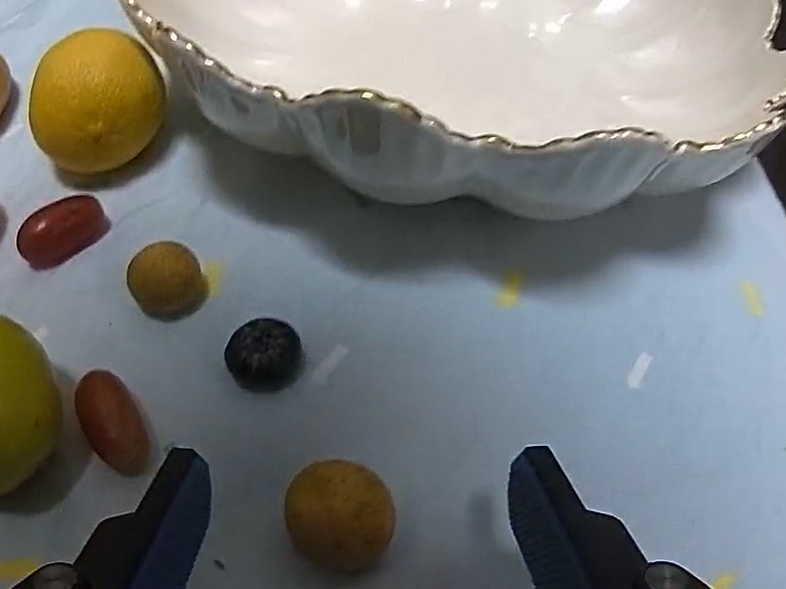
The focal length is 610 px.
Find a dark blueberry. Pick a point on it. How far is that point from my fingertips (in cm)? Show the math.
Where the fingertips would meet: pixel (363, 465), depth ≈ 12.9 cm
Dark blueberry: pixel (263, 355), depth ≈ 16.6 cm
Forward = object depth - fingertip depth = 16.6 - 12.9 = 3.7 cm
Right of the fingertips ≈ -2.7 cm
Down from the fingertips ≈ -2.0 cm
Straight-line distance = √(forward² + right² + down²) = √(3.7² + (-2.7)² + (-2.0)²) = 5.0 cm
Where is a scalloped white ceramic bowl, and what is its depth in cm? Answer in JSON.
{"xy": [418, 27], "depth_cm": 27.7}
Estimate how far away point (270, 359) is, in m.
0.166
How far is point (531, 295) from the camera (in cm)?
19.4
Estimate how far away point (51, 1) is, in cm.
30.4
